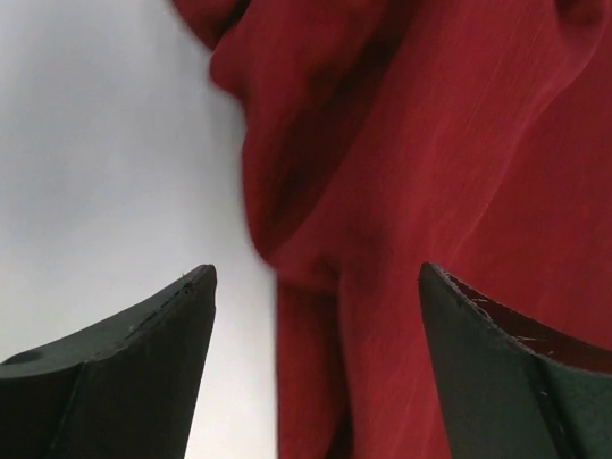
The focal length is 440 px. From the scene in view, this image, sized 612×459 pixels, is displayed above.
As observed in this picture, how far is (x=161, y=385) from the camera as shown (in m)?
0.100

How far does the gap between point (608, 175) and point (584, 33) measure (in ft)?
0.290

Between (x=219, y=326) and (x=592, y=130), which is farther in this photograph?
(x=592, y=130)

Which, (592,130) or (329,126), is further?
(592,130)

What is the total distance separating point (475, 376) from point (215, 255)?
0.120m

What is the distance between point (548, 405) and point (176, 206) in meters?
0.148

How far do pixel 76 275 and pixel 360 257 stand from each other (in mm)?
108

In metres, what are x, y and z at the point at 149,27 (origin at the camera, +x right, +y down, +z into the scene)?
(-0.059, -0.076, 0.167)

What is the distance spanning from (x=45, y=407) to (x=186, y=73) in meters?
0.143

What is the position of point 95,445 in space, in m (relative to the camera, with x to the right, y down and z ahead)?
(-0.033, 0.035, 0.072)

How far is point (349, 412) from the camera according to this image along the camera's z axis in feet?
0.726

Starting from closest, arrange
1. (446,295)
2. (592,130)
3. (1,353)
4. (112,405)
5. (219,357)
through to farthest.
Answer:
(112,405), (446,295), (1,353), (219,357), (592,130)

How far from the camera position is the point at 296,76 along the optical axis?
17.9cm

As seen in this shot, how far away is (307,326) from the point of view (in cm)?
20.6

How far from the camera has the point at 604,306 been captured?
27.9 centimetres

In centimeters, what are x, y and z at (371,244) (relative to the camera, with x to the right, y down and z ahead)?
(2.5, 0.6, 16.8)

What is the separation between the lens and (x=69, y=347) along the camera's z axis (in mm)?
82

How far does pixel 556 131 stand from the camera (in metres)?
0.250

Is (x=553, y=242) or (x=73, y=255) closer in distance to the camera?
(x=73, y=255)

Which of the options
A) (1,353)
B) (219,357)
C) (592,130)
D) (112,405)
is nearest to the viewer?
(112,405)

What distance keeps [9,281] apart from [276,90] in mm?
122

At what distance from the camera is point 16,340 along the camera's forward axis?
0.541 feet

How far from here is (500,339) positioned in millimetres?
83
